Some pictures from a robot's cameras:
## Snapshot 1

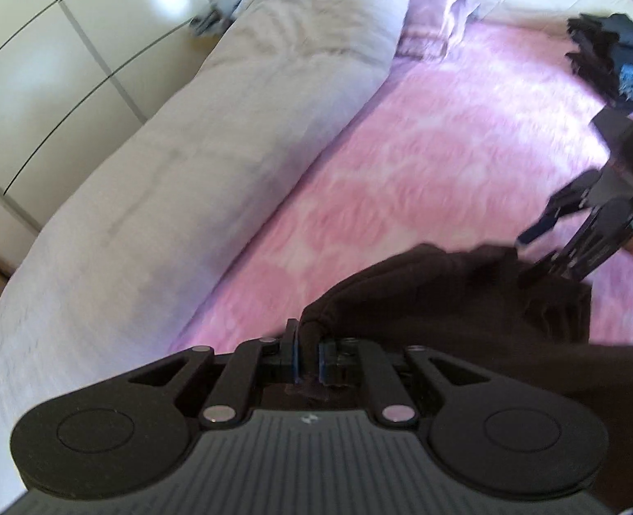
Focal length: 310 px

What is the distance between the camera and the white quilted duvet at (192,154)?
16.9 inches
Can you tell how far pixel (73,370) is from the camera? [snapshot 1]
11.6 inches
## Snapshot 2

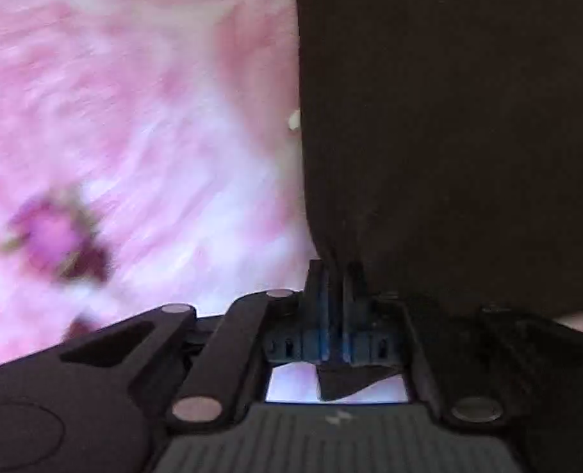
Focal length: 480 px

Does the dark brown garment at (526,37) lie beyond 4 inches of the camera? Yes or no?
yes
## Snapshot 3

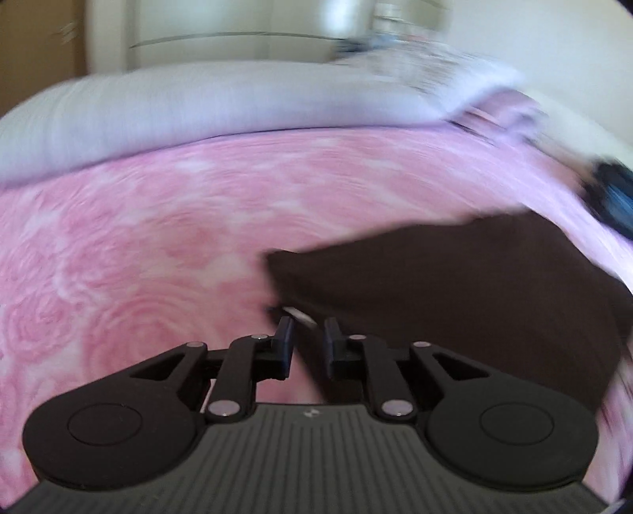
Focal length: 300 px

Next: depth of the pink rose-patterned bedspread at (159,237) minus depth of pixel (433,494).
10.7 inches
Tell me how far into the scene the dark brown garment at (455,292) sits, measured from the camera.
10.5 inches
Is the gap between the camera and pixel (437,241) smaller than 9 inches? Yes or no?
no
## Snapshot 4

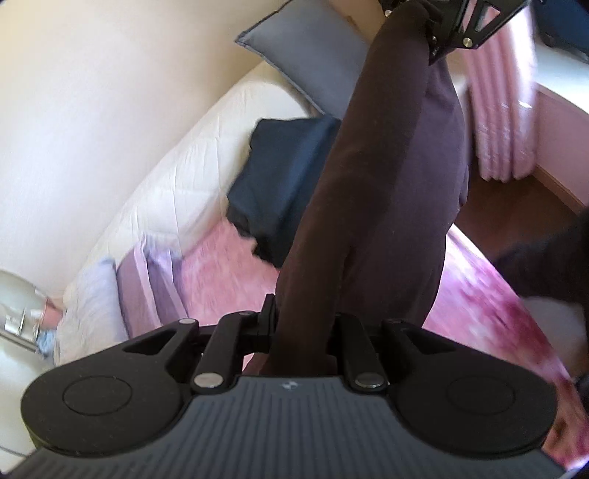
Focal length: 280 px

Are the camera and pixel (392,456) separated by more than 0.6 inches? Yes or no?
yes
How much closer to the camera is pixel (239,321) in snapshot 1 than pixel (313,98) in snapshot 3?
7.6 inches
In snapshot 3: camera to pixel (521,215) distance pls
16.7 inches
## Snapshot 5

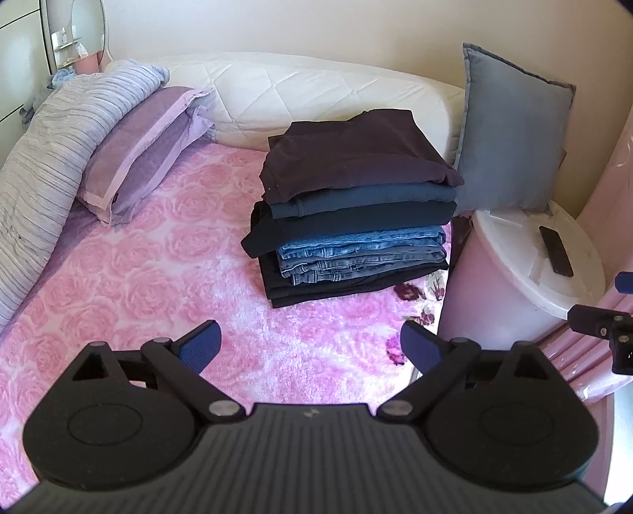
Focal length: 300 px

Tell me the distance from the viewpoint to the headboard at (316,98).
25.2 inches
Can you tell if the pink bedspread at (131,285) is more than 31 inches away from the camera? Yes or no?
no
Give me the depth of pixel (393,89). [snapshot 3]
26.4 inches
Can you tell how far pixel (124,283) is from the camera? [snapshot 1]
13.2 inches
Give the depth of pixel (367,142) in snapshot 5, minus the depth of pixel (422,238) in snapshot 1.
4.4 inches
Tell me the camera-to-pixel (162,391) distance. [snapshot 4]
2.1 inches
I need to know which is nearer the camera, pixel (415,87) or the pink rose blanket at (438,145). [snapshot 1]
the pink rose blanket at (438,145)
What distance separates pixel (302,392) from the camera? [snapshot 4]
2.3 inches
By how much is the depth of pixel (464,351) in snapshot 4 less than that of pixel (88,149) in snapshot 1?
45.7 inches
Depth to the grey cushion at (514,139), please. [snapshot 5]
20.4 inches
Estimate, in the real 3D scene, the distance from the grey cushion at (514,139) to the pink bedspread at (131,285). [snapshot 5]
34.8 inches
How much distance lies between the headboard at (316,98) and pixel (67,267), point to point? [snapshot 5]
28.3 inches
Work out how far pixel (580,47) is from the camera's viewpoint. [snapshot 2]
7.4 inches
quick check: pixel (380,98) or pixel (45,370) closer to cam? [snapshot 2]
pixel (45,370)
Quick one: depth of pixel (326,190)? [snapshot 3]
16.6 inches
